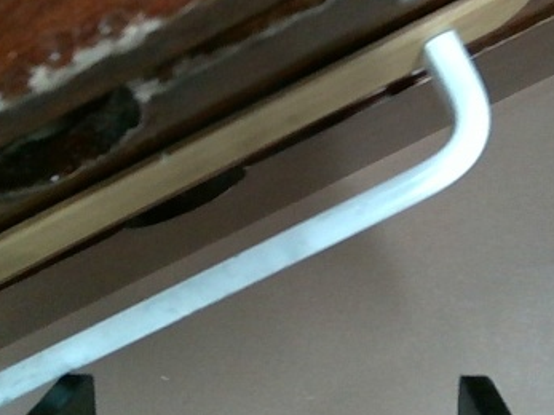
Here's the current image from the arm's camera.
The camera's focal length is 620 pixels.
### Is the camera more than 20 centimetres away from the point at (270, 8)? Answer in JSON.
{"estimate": false}

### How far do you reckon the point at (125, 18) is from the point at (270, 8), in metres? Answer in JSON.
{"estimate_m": 0.022}

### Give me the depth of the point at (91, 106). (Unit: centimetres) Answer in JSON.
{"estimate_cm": 10.0}

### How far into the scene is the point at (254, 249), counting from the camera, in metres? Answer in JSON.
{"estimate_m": 0.134}

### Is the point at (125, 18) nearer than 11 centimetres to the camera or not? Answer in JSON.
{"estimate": true}

